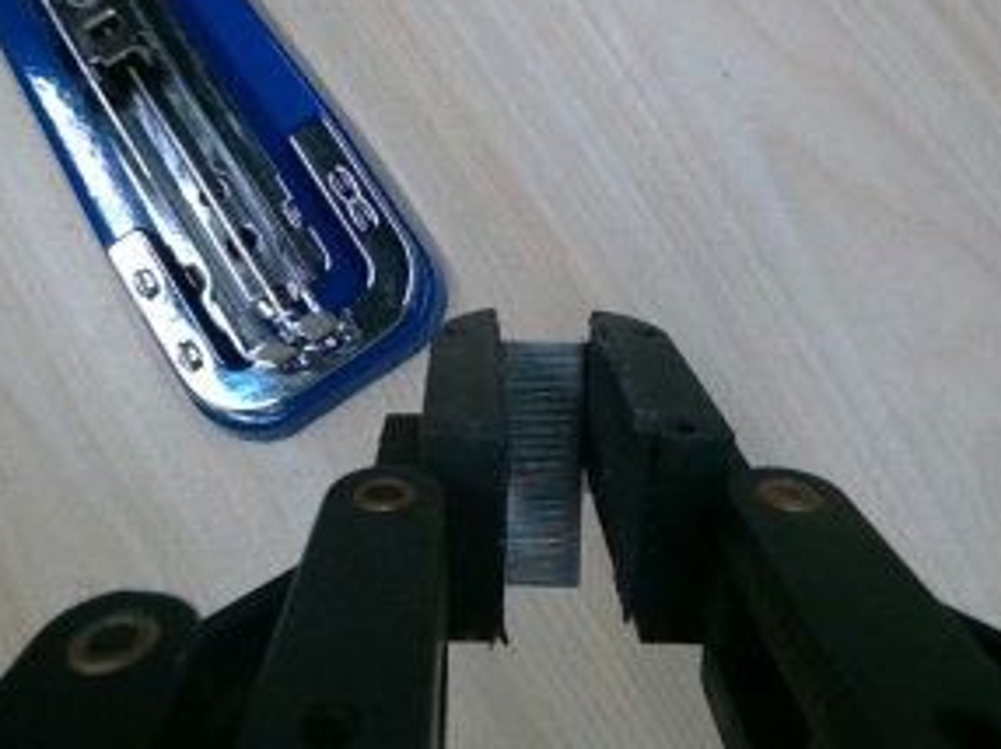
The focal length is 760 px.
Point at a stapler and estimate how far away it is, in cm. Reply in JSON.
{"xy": [201, 173], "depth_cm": 15.5}
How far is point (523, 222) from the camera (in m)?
0.168
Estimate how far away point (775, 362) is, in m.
0.162
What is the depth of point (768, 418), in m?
0.160
